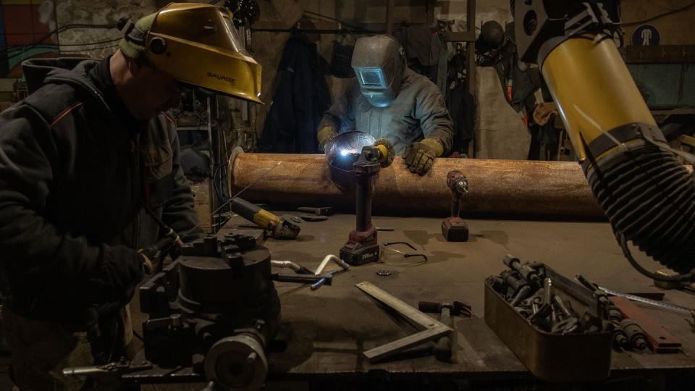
Tell me the distance from the viewpoint to the metal tool tray.
3.7 ft
What depth would a depth sensor at the camera report for the dark welding helmet at (378, 68)?
9.3 ft
Give me the depth of the spot at (68, 135).
4.3 ft
What is the distance between the camera and the spot at (241, 137)?
13.3 ft
